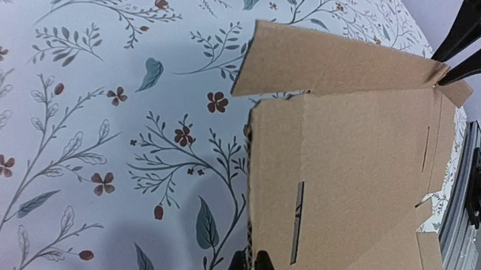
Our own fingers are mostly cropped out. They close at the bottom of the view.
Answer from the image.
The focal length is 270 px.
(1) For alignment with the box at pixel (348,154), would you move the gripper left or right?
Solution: Right
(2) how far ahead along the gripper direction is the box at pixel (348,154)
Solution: 6.8cm
